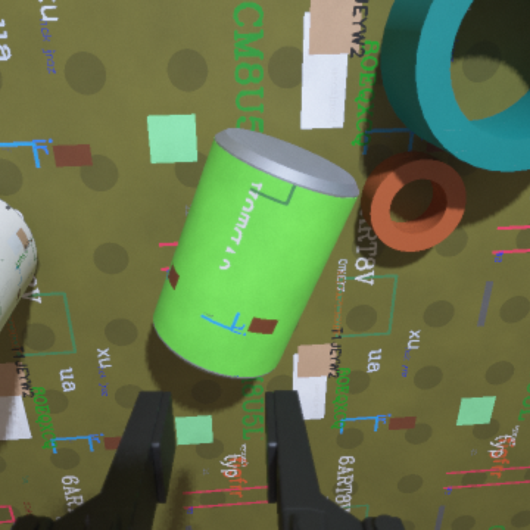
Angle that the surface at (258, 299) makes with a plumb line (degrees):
86
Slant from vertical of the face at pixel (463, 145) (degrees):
90
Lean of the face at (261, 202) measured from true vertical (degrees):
70
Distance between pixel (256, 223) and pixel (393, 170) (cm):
10
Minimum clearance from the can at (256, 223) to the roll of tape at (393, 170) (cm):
2
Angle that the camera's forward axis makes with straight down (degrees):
27
